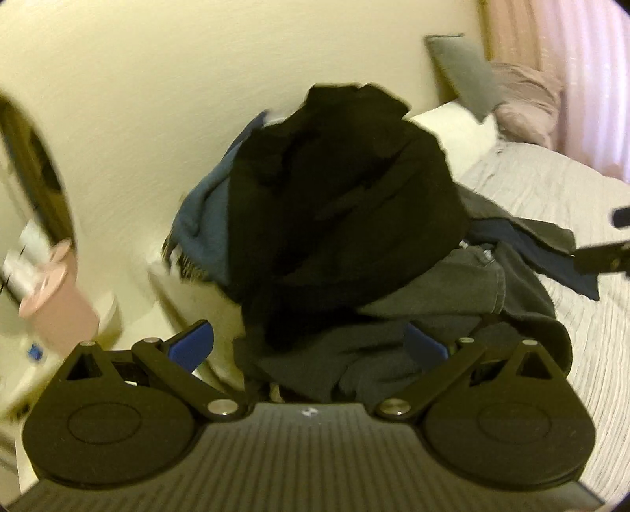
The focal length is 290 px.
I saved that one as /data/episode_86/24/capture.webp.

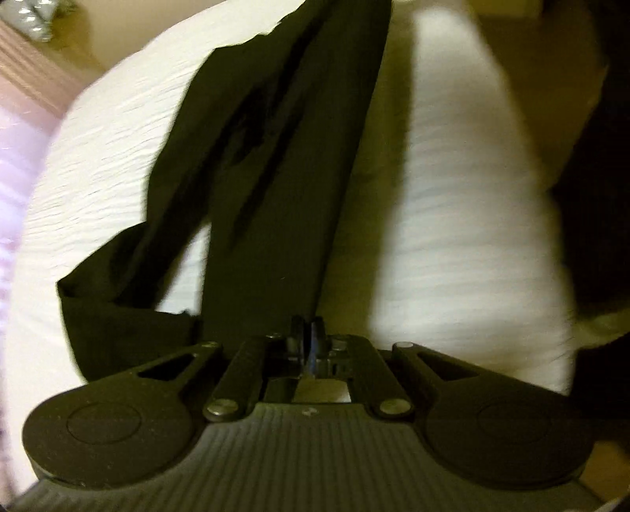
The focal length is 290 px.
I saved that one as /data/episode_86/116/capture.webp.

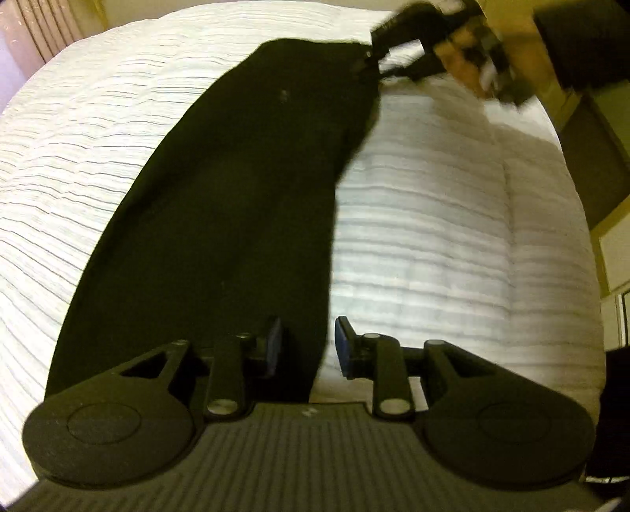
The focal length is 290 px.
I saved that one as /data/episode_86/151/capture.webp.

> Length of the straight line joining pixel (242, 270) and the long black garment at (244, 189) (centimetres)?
7.0 cm.
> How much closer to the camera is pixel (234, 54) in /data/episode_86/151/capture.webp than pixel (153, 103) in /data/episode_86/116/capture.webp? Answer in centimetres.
11.7 cm.
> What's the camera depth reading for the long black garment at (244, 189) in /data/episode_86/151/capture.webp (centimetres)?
23.0 cm.
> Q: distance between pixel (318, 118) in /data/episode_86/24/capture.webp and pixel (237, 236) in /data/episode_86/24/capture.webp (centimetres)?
17.4 cm.
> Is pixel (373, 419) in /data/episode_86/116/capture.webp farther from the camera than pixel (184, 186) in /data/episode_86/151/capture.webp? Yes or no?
No.
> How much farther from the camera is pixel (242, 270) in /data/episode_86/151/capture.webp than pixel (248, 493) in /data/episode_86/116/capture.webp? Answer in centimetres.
16.5 cm.
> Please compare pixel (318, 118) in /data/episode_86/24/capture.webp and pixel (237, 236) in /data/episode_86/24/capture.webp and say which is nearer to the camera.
Pixel (318, 118) in /data/episode_86/24/capture.webp.
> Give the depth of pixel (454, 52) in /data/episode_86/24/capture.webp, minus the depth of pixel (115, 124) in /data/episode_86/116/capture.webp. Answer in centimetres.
39.4 cm.
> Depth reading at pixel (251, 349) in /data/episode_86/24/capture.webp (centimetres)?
42.8 cm.
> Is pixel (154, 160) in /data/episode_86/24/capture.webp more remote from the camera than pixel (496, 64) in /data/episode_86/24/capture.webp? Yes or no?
No.
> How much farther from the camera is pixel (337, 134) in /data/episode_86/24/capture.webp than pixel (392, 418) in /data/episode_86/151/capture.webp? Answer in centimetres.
23.5 cm.
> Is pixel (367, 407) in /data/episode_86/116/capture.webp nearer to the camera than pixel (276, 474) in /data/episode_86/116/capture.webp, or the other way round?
Pixel (276, 474) in /data/episode_86/116/capture.webp.
